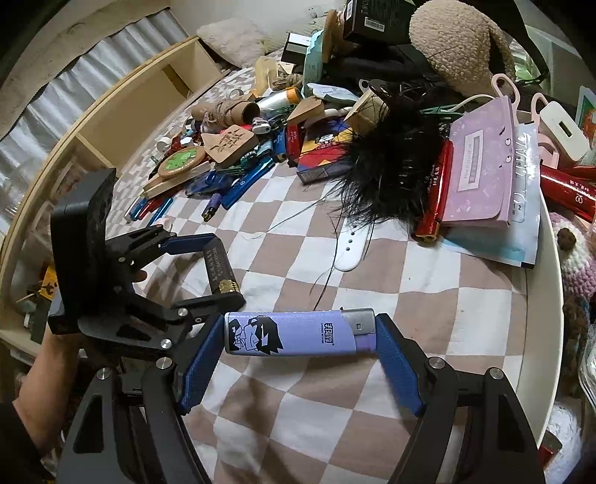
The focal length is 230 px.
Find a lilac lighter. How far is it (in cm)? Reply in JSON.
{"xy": [294, 333], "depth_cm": 10.8}
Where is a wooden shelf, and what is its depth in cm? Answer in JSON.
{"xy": [148, 97], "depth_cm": 72.1}
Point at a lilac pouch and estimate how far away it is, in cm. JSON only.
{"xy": [480, 174], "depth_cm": 10.1}
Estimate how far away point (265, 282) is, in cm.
17.1
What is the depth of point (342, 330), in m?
0.108
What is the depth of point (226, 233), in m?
0.230
